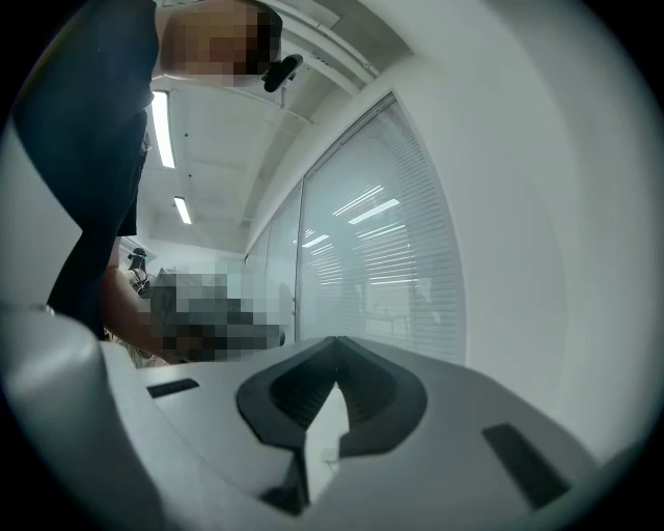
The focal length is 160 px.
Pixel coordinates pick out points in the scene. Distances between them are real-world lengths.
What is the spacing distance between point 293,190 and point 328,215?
90.5 cm

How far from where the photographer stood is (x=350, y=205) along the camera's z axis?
2.729 feet

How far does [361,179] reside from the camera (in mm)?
789

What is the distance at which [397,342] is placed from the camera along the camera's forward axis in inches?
20.17

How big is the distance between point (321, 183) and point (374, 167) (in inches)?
21.02

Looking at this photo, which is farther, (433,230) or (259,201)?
(259,201)

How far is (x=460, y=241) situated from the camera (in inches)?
15.24

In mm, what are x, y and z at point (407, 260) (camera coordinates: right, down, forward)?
(261, 3, 537)

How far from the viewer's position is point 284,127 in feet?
5.874

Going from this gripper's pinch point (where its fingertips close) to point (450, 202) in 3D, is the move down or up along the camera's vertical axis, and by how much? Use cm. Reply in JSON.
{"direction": "up", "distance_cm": 23.6}

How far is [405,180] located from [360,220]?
0.902ft

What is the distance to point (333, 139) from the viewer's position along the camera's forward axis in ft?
3.516

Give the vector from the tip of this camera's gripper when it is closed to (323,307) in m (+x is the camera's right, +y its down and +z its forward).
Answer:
(-0.061, 0.222, 0.779)

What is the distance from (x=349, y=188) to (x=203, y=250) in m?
5.097

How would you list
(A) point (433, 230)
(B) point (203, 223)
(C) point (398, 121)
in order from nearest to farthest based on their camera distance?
(A) point (433, 230)
(C) point (398, 121)
(B) point (203, 223)

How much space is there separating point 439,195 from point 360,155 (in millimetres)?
584

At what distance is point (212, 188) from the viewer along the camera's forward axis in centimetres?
283.7

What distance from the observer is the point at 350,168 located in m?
0.886

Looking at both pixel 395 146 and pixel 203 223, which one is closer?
pixel 395 146

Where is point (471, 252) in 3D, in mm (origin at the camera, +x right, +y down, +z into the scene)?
(383, -21, 357)

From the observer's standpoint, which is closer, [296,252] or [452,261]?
[452,261]

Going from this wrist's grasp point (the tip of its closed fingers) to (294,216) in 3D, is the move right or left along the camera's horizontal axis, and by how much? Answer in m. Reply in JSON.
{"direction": "left", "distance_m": 0.388}

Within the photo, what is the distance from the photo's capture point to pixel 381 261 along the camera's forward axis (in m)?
0.626

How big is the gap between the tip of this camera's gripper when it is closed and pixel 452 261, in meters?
0.471

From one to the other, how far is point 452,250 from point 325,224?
0.748m

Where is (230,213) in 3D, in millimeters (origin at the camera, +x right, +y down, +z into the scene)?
(-2946, -1332, 3861)

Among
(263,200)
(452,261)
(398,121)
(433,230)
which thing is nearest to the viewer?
(452,261)
